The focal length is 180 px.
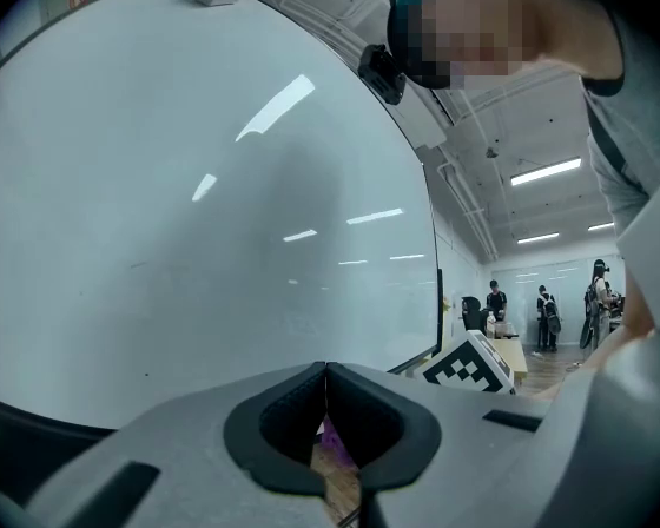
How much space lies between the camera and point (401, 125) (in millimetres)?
1601

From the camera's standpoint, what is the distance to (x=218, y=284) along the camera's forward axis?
0.446 ft

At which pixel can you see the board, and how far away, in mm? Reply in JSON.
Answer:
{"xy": [183, 212], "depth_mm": 120}

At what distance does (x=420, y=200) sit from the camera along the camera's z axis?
2.083ft

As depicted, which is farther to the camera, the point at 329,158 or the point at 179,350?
the point at 329,158

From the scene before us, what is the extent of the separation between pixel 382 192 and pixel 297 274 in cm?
30.4

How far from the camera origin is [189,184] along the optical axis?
0.123 metres

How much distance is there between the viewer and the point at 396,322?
0.365 meters

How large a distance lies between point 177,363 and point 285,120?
1.002 ft

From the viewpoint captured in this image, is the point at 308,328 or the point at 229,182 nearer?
the point at 229,182

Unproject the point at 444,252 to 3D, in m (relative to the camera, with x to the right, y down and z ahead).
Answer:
(1.805, -0.188, 2.552)

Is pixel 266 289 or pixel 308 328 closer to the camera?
pixel 266 289

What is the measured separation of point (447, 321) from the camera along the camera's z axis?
234.2 cm

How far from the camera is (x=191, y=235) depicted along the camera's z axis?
124 millimetres

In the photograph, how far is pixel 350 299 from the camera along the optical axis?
0.261m

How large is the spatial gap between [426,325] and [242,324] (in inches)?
21.98

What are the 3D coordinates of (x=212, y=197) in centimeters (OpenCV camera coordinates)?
(-10.5, -6.2, 13.9)

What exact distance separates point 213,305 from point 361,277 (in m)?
0.216
